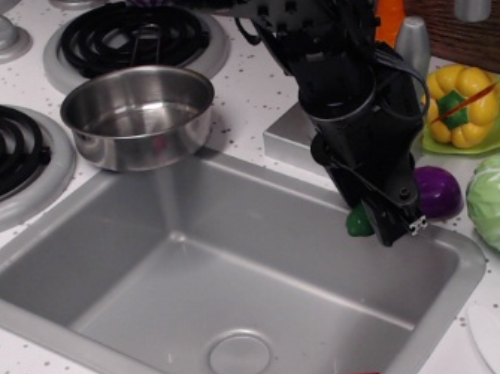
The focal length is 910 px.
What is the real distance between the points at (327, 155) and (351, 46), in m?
0.103
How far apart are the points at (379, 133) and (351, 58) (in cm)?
6.0
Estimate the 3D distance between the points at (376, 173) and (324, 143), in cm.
5.3
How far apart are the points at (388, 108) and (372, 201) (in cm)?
5.3
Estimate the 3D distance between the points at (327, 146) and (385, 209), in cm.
5.9
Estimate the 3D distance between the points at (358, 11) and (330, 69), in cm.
3.1
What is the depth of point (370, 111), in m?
0.460
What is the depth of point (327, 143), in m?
0.520
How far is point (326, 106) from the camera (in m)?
0.451
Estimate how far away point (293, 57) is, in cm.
42.5
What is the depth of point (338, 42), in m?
0.423
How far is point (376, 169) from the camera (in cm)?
48.2
